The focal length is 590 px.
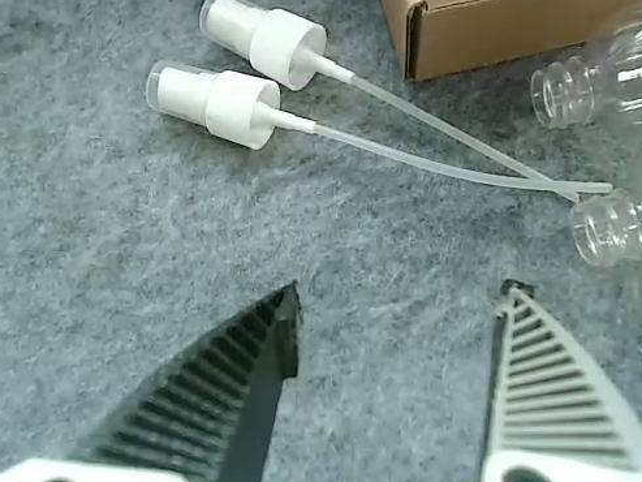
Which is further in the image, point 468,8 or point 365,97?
point 365,97

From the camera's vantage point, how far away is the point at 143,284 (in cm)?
19.1

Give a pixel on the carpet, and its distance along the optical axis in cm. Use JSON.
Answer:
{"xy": [27, 229], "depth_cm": 20.1}

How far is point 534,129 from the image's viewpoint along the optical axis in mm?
191

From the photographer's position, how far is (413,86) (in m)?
0.200

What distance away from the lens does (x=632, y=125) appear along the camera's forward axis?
7.39 inches

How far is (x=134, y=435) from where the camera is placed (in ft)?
0.296

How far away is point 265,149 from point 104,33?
0.267 ft

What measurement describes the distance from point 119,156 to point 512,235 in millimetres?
135

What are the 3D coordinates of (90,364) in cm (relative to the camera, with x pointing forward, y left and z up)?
(18.6, 7.3, -3.9)

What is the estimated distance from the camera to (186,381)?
10.4 centimetres

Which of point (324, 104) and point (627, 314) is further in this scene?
point (324, 104)

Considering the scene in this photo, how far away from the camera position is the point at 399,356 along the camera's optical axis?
0.177 meters

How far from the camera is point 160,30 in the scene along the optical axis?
21.7 cm

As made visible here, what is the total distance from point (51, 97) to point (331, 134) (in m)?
0.107

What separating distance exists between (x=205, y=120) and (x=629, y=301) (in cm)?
14.1

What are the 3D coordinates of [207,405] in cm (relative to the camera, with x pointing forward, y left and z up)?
(9.8, 1.9, -2.7)
